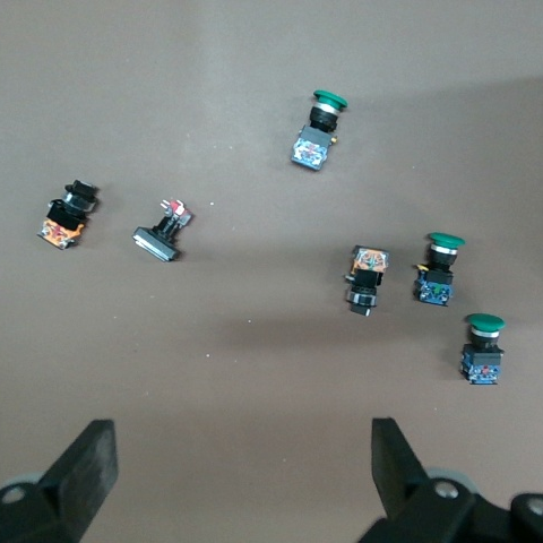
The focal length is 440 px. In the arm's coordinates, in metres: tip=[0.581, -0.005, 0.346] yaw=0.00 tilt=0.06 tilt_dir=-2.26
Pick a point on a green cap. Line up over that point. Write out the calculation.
Green cap: pixel (334, 101)
Where the gripper would land: (270, 275)
Error right in the picture ≈ 0.069 m
Error up in the picture ≈ 0.187 m
Picture right, in the arm's axes = (cos(yaw), sin(yaw)) = (cos(0.00), sin(0.00)) = (1.000, 0.000)
Picture up, in the arm's axes = (-sin(yaw), cos(yaw)) = (0.000, 1.000)
Move = error right × picture right + error up × picture up = 0.069 × (1.000, 0.000) + 0.187 × (0.000, 1.000) = (0.069, 0.187) m
Target = tip + move = (0.581, -0.005) + (0.069, 0.187) = (0.650, 0.182) m
Distance to move = √(0.069² + 0.187²) = 0.199 m
Lined up before the move (within 0.02 m)? 0.199 ≥ 0.02, so no
